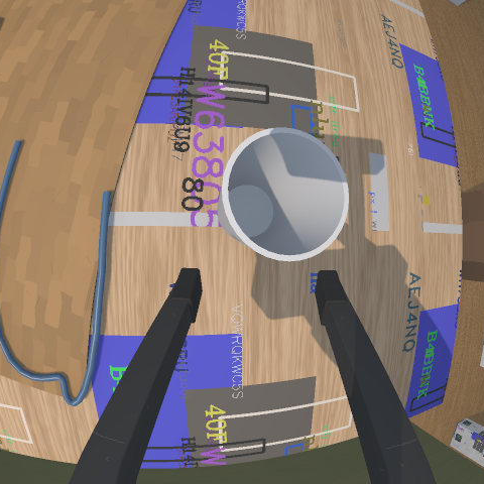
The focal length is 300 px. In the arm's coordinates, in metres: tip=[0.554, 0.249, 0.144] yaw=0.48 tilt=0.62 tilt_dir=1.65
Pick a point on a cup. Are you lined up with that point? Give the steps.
Cup: at (283, 195)
Spot straight below the gripper: (222, 264)
Error right in the picture ≈ 0.041 m
Error up in the picture ≈ 0.053 m
Picture right, in the arm's axes = (cos(yaw), sin(yaw)) = (cos(0.48), sin(0.48)) = (0.887, 0.462)
Picture up, in the arm's axes = (-sin(yaw), cos(yaw)) = (-0.462, 0.887)
Move = error right × picture right + error up × picture up = 0.041 × (0.887, 0.462) + 0.053 × (-0.462, 0.887) = (0.012, 0.066) m
Target = tip + move = (0.554, 0.249) + (0.012, 0.066) = (0.566, 0.315) m
Length of the move = √(0.012² + 0.066²) = 0.067 m
Lined up (within 0.02 m)? 0.067 ≥ 0.02, so no
